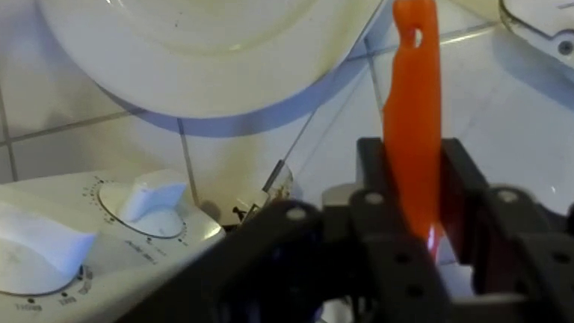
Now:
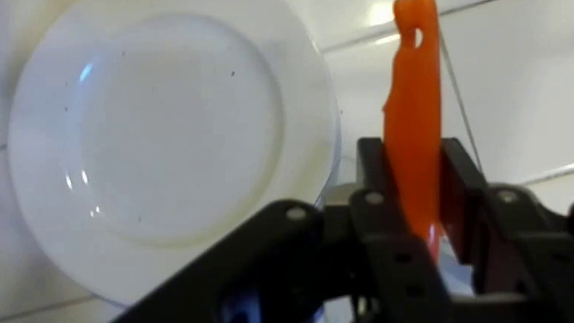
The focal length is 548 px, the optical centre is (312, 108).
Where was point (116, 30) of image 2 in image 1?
out of view
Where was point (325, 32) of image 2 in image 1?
out of view
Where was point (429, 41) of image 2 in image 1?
moved
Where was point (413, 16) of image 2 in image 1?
moved
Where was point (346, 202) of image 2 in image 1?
on the gripper
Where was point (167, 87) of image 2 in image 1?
out of view
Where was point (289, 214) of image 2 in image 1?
on the gripper
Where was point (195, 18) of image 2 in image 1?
out of view
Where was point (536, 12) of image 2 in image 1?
out of view
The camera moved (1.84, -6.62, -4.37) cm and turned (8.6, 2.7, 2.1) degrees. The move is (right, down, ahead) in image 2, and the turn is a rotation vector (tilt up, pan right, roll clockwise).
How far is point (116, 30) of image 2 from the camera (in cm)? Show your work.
Same point in image 1: out of view, so can't triangulate
Depth by eye ≈ 35.7 cm
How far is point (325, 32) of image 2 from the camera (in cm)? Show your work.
Same point in image 1: out of view, so can't triangulate
Depth by eye ≈ 35.4 cm
